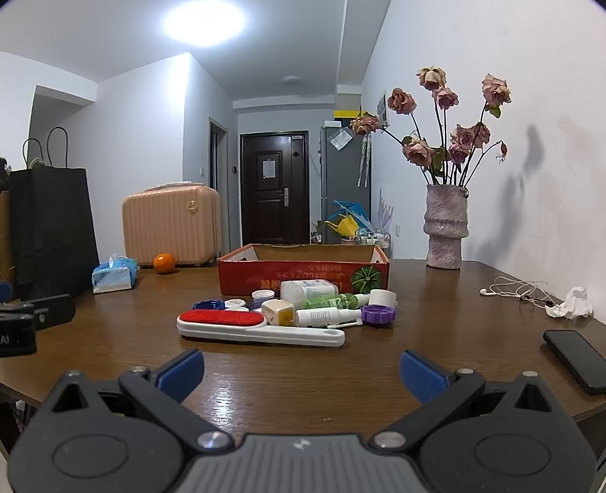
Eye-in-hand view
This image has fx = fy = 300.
[request] I want the one farther from the camera, the spot at pixel [278, 233] or the spot at pixel [389, 219]. Return JSON.
[reply] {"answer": "spot at pixel [278, 233]"}
[request] I want the one farther from the camera, the spot at pixel [229, 113] or the spot at pixel [312, 321]. Return JSON.
[reply] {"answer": "spot at pixel [229, 113]"}
[request] I want the one farther from the camera, the spot at pixel [482, 371] or the spot at pixel [140, 357]. Return JSON.
[reply] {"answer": "spot at pixel [140, 357]"}
